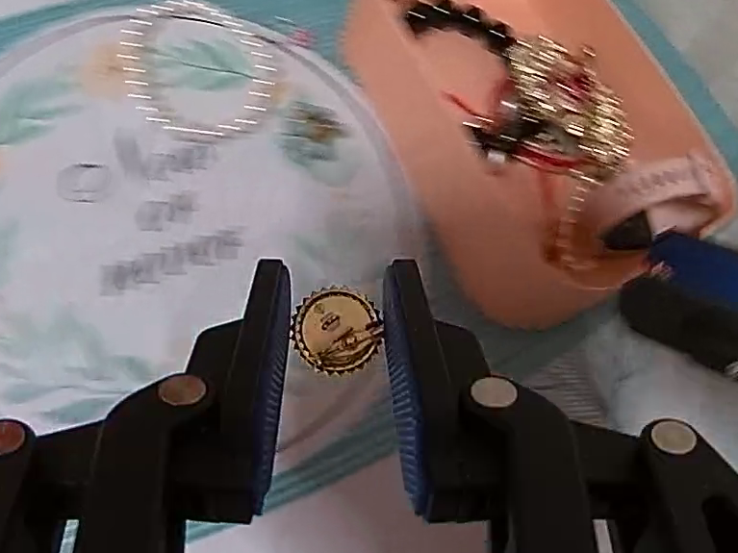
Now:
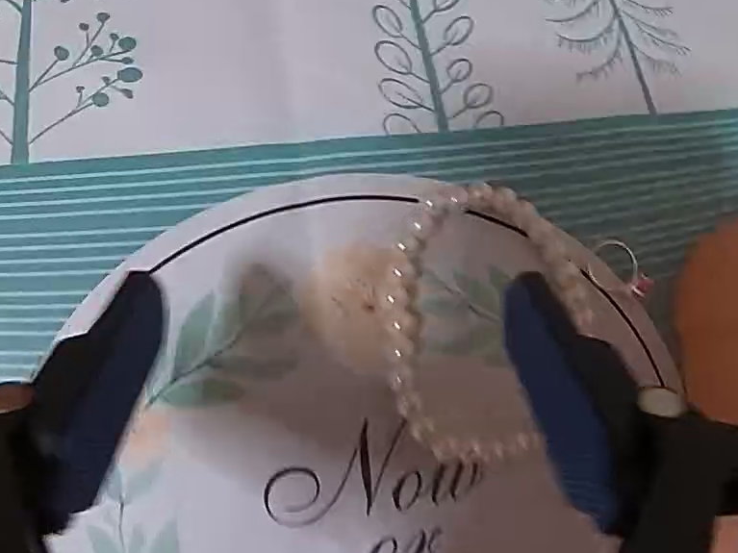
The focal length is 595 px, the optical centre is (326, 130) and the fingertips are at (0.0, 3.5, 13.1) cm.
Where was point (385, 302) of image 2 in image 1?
[126, 66]
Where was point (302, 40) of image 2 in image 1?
out of view
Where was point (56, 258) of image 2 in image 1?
out of view
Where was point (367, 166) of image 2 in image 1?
[112, 6]
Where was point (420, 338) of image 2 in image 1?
[152, 81]
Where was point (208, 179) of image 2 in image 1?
[19, 29]
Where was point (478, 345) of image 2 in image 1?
[193, 81]
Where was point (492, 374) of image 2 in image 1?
[206, 94]
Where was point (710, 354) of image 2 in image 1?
[379, 71]
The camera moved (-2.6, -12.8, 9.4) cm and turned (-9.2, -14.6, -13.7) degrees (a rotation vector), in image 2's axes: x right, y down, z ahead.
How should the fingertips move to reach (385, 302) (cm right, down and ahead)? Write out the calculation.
In image 1: (126, 66)
Lens distortion: small
With the camera's turn undone = (126, 66) rotated by (9.2, 14.6, 13.7) degrees = (311, -55)
Disparity in y = -55 - 302 = -357 px
Pixels from centre = -55 - 130 = -185 px
Depth = (focal length * move down - pixels from centre * move ahead) / disparity = (595 * (-12.8) - (-185) * 9.4) / (-357) = (-7616 - (-1739)) / (-357) = -5877 / (-357) = 16.5 cm
Right of the camera = (x - centre x) * depth / focal length = (385 - 326) * 16.5 / 595 = 1.6 cm
Down from the camera = (y - centre y) * depth / focal length = (302 - 130) * 16.5 / 595 = 4.8 cm
From the fingertips = (right, down, depth) - fingertips = (1.6, 4.8, 16.5) - (0.0, 3.5, 13.1) = (1.6, 1.3, 3.4) cm
Would closing now pinch that exact spot? no
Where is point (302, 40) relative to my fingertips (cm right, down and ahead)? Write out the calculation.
In image 1: out of view, so can't triangulate
Estimated depth: about 18.8 cm
Right of the camera = (x - centre x) * depth / focal length = (302 - 326) * 18.8 / 595 = -0.8 cm
Down from the camera = (y - centre y) * depth / focal length = (40 - 130) * 18.8 / 595 = -2.8 cm
From the fingertips = (right, down, depth) - fingertips = (-0.8, -2.8, 18.8) - (0.0, 3.5, 13.1) = (-0.8, -6.3, 5.7) cm
Would closing now pinch that exact spot? no
